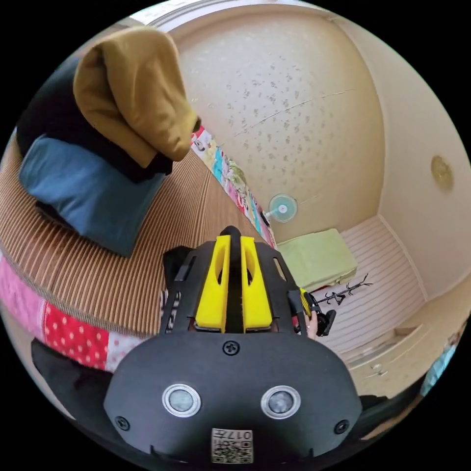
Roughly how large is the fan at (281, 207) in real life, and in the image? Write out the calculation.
Physical size ~ 47.5 cm
Opposite edges: (268, 204), (296, 212)
Size in the image = sqrt((296 - 268)**2 + (212 - 204)**2) = 29 px
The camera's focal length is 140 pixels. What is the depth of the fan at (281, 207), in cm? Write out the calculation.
Depth = focal length * physical size / size in the image = 140 * 47.5 / 29 = 229.3 cm
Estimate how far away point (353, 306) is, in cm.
227.1
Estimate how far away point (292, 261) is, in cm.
300.5
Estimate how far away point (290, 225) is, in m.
2.919
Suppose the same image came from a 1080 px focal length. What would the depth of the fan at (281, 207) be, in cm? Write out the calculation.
Depth = focal length * physical size / size in the image = 1080 * 47.5 / 29 = 1769.0 cm
